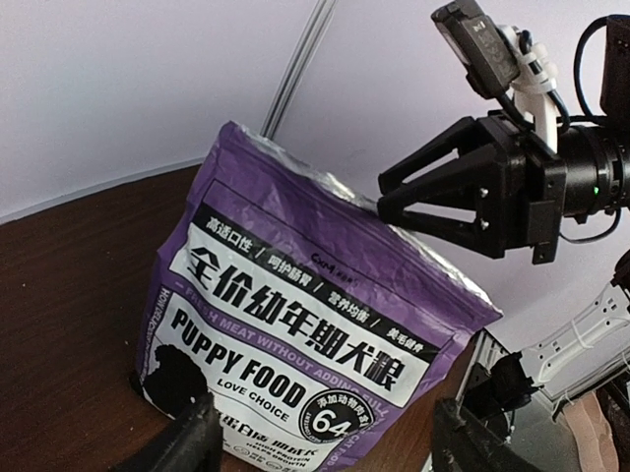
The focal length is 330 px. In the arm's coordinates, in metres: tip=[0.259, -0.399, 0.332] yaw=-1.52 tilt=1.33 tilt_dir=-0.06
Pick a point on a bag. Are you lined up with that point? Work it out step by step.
Bag: at (307, 310)
Where the gripper would land if lowered straight down: below the picture
Error right in the picture ≈ 0.025 m
Error up in the picture ≈ 0.124 m
Picture right, in the arm's axes = (cos(yaw), sin(yaw)) = (cos(-1.52), sin(-1.52)) = (0.051, -0.999)
Picture up, in the arm's axes = (-sin(yaw), cos(yaw)) = (0.999, 0.051)
Move = error right · picture right + error up · picture up = 0.025 · (0.051, -0.999) + 0.124 · (0.999, 0.051) = (0.125, -0.019) m
Goal = tip + move = (0.259, -0.399) + (0.125, -0.019) = (0.384, -0.418) m
Length of the move = √(0.125² + (-0.019)²) = 0.126 m
Lined up (within 0.02 m)? 0.126 ≥ 0.02, so no
